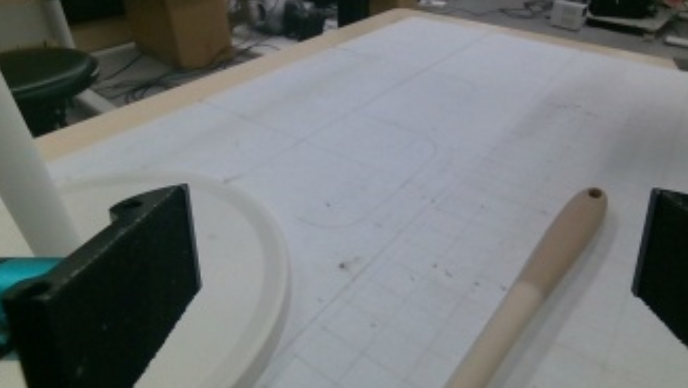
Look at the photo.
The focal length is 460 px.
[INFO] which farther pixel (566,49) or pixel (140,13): pixel (140,13)
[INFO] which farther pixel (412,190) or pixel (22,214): pixel (412,190)
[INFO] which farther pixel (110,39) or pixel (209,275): pixel (110,39)
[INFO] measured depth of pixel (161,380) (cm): 19
